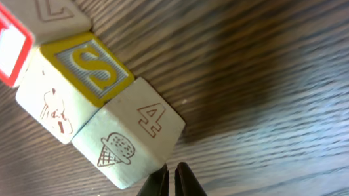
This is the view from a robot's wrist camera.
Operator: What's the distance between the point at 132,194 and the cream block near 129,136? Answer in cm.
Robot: 8 centimeters
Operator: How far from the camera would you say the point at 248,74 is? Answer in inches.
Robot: 3 inches
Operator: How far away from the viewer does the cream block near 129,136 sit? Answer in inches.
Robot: 3 inches
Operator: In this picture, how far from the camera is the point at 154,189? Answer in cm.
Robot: 7 centimeters
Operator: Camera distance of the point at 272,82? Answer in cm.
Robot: 8 centimeters
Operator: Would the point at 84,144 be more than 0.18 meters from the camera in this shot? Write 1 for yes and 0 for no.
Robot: 0
